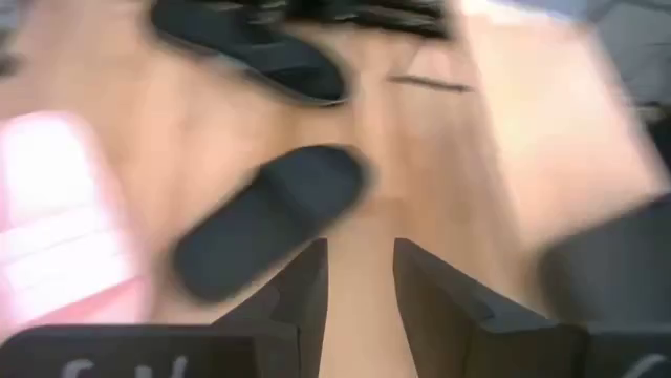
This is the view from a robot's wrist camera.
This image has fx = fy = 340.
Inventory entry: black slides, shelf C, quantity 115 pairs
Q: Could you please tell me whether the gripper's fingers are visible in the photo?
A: Yes, two dark gripper fingers are visible at the bottom of the photo.
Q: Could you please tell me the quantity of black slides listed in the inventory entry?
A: 115 pairs
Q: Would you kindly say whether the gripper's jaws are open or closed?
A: The gripper's jaws are open, with a gap between them.
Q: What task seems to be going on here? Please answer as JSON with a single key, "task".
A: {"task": "picking up or arranging footwear with a gripper"}
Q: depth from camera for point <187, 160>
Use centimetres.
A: Its depth is about 37.8 centimetres.
